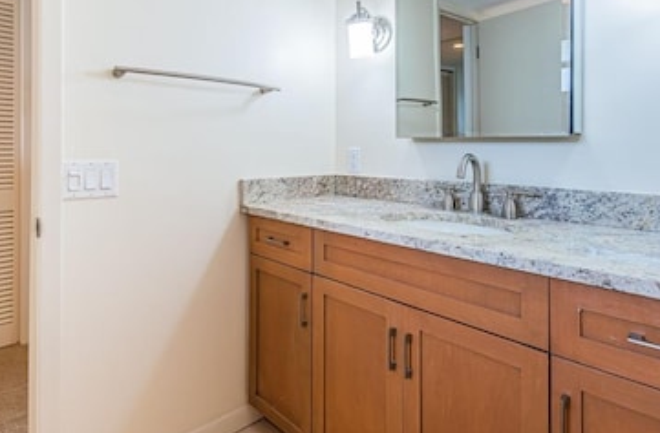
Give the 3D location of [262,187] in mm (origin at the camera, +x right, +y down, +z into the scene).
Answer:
(-313, -142, 1893)

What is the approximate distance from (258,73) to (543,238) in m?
1.24

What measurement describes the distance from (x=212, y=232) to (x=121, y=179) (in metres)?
0.44

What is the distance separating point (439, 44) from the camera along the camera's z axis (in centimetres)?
179

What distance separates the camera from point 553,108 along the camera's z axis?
5.01ft

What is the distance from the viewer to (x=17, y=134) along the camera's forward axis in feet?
7.55

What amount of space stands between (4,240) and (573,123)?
9.41ft

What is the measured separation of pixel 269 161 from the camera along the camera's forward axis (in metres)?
1.92

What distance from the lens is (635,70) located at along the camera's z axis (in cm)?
138

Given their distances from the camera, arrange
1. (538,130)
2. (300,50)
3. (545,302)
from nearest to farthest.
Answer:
(545,302)
(538,130)
(300,50)

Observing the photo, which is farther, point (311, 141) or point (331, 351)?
point (311, 141)

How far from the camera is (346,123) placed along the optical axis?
2.16 meters

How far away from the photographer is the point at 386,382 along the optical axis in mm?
1425

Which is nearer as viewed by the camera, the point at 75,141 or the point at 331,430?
the point at 75,141

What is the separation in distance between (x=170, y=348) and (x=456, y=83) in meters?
1.53

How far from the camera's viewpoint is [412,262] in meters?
1.30

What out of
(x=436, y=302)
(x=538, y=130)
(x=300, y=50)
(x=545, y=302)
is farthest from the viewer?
(x=300, y=50)

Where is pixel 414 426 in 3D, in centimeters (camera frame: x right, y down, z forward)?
(22, 57, 136)

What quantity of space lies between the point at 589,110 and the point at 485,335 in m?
0.85

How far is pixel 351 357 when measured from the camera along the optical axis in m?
1.52

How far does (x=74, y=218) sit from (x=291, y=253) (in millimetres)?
776

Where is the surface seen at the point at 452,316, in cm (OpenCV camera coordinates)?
(31, 25, 123)

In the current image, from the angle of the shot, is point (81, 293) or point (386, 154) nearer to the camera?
point (81, 293)
